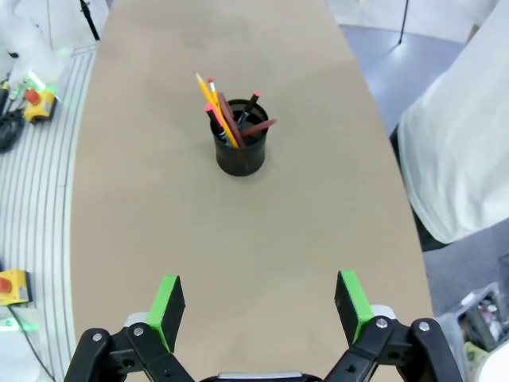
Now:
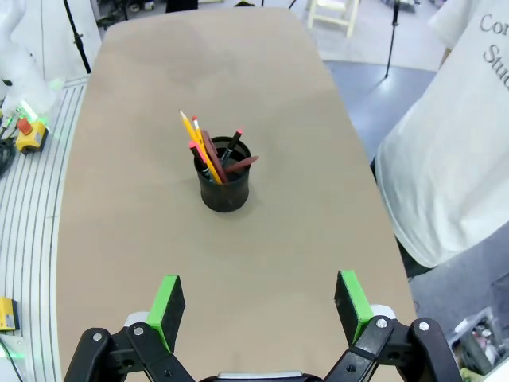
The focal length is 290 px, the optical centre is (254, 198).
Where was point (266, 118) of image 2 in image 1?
[282, 81]
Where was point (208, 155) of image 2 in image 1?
[225, 118]
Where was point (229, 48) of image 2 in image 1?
[242, 11]
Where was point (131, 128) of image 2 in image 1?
[143, 93]
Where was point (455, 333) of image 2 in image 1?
[461, 306]
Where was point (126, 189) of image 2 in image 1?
[140, 154]
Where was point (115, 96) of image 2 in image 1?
[126, 61]
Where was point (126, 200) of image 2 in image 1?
[139, 165]
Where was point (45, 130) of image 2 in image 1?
[54, 99]
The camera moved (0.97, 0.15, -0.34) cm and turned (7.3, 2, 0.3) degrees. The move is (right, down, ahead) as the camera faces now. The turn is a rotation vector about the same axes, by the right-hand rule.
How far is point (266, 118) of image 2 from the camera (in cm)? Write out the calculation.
In image 1: (282, 81)
Lens distortion: too large to triangulate
Depth ≈ 57.5 cm
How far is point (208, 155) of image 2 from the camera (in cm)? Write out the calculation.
In image 1: (225, 118)
Lens distortion: small
Corrected for the turn = (225, 118) rotated by (-7.3, -2, -0.3) degrees = (215, 157)
Parallax in x = 215 - 208 = 7 px, too small to triangulate
Depth ≈ 41.7 cm
